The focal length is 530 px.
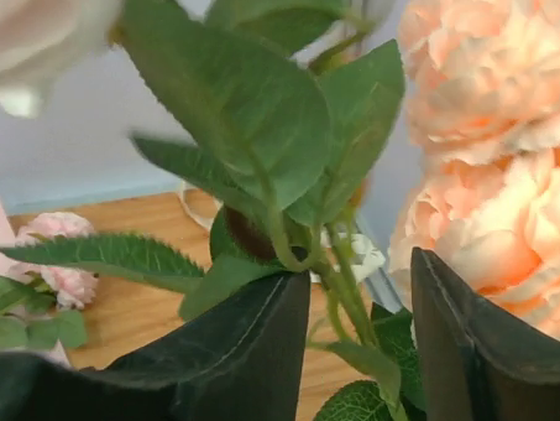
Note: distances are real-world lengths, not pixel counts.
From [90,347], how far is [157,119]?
10.85 inches

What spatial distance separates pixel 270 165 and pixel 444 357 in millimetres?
52

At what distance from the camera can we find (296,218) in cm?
12.4

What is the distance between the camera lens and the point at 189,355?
7.9cm

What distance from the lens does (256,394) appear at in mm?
83

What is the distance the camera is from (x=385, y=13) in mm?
594

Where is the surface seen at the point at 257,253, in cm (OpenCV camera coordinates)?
(-0.5, 1.0, 13.5)

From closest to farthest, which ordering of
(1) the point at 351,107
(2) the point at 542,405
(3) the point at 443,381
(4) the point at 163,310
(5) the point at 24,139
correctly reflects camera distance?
(2) the point at 542,405 < (3) the point at 443,381 < (1) the point at 351,107 < (4) the point at 163,310 < (5) the point at 24,139

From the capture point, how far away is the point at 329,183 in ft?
0.409

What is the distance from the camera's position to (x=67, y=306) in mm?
550

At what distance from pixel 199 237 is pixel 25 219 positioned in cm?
19.9

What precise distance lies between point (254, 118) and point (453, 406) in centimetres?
6.5

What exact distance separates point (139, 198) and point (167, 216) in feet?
0.159

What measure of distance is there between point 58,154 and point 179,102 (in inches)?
23.98

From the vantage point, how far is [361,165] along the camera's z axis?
127mm

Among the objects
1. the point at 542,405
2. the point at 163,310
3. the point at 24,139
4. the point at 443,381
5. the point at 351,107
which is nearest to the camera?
the point at 542,405

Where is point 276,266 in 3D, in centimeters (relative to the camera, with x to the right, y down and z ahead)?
(0.0, 1.3, 12.8)

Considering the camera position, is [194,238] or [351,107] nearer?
[351,107]

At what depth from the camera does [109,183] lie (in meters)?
0.711

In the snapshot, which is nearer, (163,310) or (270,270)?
(270,270)

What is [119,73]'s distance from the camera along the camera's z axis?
2.048 feet

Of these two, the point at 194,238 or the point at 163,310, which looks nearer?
the point at 163,310

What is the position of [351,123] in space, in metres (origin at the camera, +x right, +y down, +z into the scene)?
(0.017, -0.020, 0.123)
